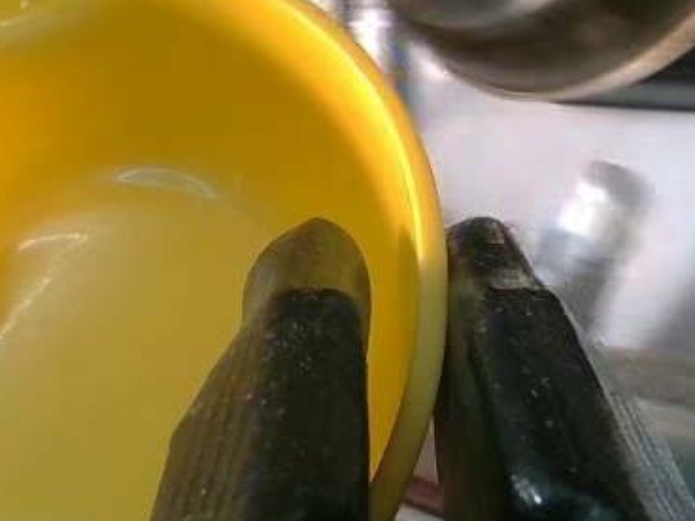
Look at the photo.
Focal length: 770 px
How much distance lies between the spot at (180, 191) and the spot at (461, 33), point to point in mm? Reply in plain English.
In the real scene, the spot at (180, 191) and the spot at (461, 33) are separated by 264 millimetres, point to point.

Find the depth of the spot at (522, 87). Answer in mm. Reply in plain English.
Looking through the camera, the spot at (522, 87) is about 391 millimetres away.

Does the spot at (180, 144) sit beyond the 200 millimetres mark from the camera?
no

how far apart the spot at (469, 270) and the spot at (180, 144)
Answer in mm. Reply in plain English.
The estimated distance from the spot at (180, 144) to the spot at (469, 270) is 78 millimetres.

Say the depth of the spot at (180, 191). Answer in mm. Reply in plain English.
The camera is separated from the spot at (180, 191) by 147 millimetres.

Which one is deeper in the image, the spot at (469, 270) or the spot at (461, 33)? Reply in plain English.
Comparing the spot at (469, 270) and the spot at (461, 33), the more distant object is the spot at (461, 33).

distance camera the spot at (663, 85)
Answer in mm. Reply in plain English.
The camera is separated from the spot at (663, 85) by 356 millimetres.

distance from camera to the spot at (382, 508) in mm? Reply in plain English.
In this image, the depth of the spot at (382, 508) is roughly 76 millimetres.

